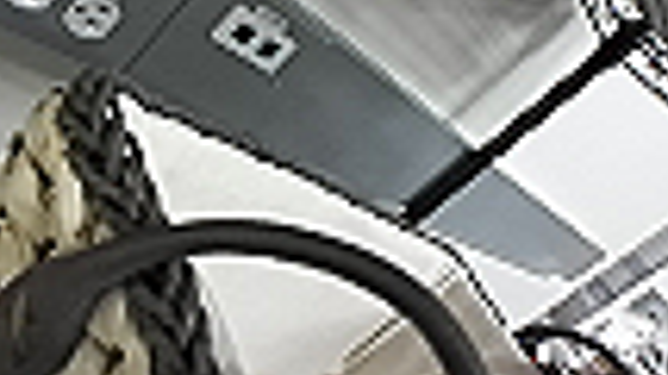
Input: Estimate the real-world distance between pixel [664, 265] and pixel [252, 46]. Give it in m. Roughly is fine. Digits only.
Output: 2.04
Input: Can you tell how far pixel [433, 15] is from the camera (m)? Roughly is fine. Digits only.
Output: 0.56
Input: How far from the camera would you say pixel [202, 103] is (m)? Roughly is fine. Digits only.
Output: 0.46
